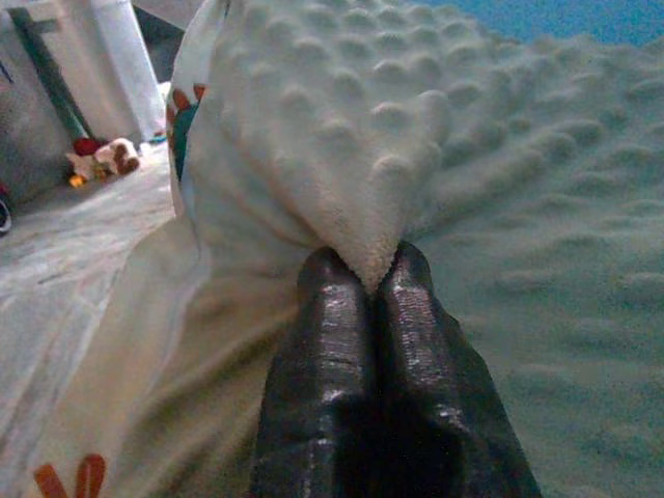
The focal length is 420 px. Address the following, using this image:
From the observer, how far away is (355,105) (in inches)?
4.38

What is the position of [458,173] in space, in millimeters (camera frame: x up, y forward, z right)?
(20, 114, 32)

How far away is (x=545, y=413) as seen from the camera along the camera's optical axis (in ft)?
0.257

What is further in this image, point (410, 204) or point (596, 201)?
point (596, 201)

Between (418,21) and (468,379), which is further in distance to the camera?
(418,21)

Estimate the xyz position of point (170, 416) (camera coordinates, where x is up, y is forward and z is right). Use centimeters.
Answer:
(-3.7, 9.3, -3.7)

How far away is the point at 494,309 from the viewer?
3.73 inches

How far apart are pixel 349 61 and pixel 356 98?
0.019 metres

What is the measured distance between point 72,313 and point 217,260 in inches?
39.76

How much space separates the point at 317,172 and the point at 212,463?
6.4 centimetres

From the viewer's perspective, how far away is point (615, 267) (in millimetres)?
95

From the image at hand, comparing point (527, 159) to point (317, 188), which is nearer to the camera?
point (317, 188)

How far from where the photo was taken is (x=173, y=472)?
8.6 centimetres

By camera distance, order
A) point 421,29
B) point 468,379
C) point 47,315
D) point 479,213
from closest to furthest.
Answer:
point 468,379, point 479,213, point 421,29, point 47,315

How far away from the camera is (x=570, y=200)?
0.116m

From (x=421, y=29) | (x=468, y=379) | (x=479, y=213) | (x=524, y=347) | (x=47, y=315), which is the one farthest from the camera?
(x=47, y=315)

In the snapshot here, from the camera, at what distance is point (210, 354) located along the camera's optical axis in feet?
0.336

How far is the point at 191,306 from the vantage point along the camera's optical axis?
0.392 ft

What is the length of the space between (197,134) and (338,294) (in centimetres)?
8.8

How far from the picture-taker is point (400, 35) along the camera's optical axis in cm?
13.8

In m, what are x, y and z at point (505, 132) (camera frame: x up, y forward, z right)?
(0.035, 0.126, 0.050)

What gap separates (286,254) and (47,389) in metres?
0.922

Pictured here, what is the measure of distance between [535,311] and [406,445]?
0.048 meters
